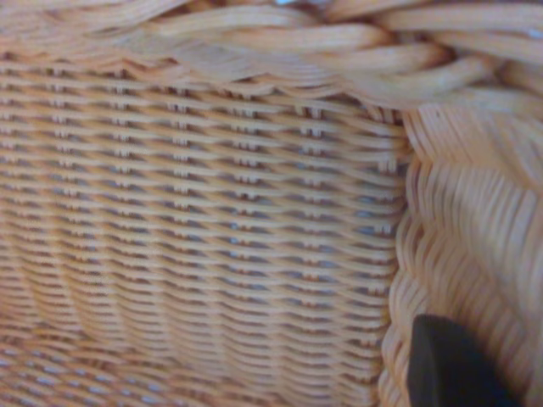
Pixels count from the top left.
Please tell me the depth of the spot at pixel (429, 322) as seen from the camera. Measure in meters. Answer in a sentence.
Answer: Relative to the camera, the spot at pixel (429, 322) sits at a depth of 0.113 m.
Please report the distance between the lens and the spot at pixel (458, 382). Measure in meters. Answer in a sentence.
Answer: The camera's distance to the spot at pixel (458, 382) comes out to 0.090 m.
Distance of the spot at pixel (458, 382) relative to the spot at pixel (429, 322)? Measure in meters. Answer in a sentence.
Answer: Taking depth into account, the spot at pixel (429, 322) and the spot at pixel (458, 382) are 0.024 m apart.
